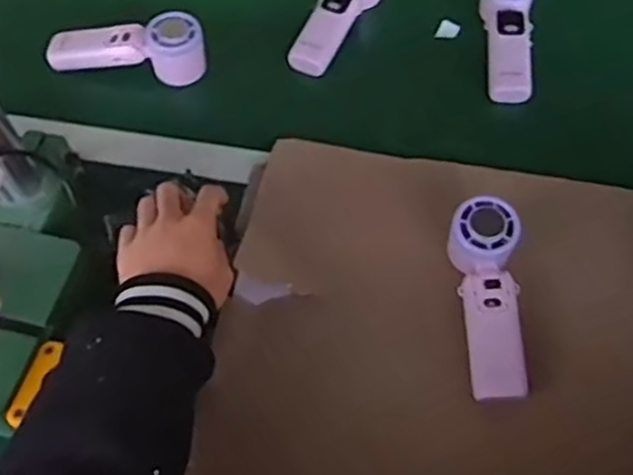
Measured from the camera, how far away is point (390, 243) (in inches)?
25.95

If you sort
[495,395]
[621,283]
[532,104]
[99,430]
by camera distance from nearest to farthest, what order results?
[99,430]
[495,395]
[621,283]
[532,104]

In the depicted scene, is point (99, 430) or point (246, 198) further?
point (246, 198)

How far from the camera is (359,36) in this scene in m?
0.82

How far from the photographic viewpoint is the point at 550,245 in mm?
672

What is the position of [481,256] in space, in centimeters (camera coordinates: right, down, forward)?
(13.8, 1.6, 58.6)

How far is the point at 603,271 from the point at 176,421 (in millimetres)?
415

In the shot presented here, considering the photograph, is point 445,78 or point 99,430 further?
point 445,78

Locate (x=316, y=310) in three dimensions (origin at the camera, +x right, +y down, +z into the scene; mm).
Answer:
(0, 63, 614)

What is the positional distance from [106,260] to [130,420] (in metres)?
0.17

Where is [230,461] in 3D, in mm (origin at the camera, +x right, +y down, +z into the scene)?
(-67, 174, 553)

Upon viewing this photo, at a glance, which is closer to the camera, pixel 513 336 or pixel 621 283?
pixel 513 336

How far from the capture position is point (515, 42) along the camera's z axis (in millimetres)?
734

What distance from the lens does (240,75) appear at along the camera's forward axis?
0.77 meters

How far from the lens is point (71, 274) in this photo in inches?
22.90

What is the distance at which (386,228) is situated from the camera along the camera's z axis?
0.66 metres

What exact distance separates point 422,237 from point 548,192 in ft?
0.42

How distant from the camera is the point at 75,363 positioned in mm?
467

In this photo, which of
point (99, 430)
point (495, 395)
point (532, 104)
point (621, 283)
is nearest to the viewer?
point (99, 430)

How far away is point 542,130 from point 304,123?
0.26 metres

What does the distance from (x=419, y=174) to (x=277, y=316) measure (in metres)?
0.20

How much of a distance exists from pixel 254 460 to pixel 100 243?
22.9cm

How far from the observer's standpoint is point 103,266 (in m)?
0.59
